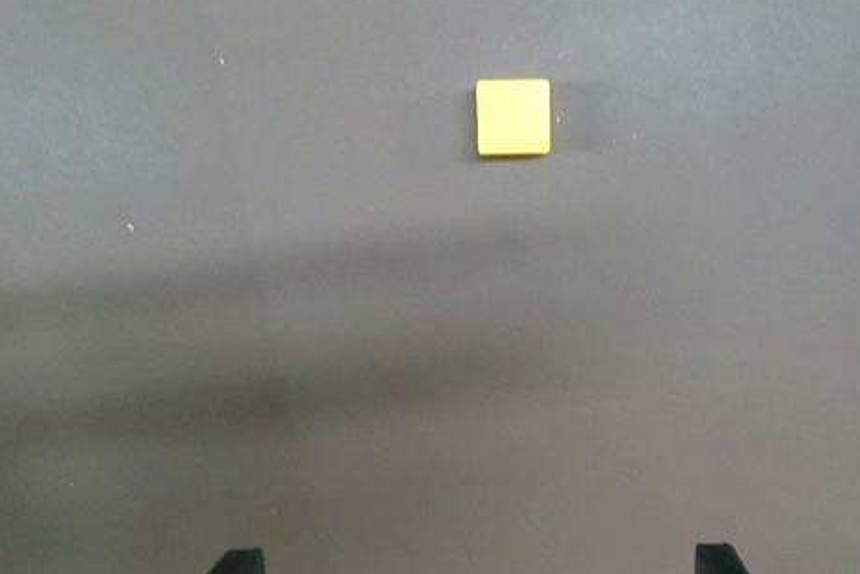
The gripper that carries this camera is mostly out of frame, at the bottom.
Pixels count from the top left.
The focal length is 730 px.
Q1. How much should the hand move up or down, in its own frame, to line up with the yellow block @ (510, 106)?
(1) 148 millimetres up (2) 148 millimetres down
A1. 1

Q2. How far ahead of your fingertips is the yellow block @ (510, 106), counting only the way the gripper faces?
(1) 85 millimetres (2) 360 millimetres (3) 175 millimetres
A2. 2

